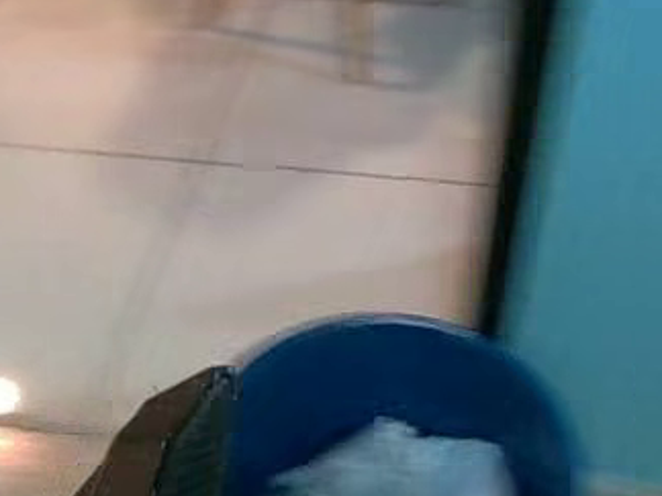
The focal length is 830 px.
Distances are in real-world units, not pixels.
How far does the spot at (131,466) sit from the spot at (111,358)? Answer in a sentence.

A straight line from the spot at (111,358) to the spot at (131,466) would be 38.8 inches long.

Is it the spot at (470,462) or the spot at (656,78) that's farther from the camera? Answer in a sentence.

As for the spot at (470,462) and the spot at (656,78), the farther away is the spot at (470,462).

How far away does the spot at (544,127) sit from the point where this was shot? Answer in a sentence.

The z-distance from the camera to the spot at (544,127) is 20.9 inches.

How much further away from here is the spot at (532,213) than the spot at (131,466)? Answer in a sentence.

The difference in camera distance, the spot at (532,213) minus the spot at (131,466), is 19.5 inches.

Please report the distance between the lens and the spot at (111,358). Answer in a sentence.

The estimated depth of the spot at (111,358) from the camera is 40.6 inches.

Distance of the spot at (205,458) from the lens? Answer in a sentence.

The range from the camera to the spot at (205,458) is 3.7 inches.

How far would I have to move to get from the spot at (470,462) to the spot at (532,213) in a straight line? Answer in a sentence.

Measured in 3D, the distance from the spot at (470,462) to the spot at (532,213) is 9.7 inches.

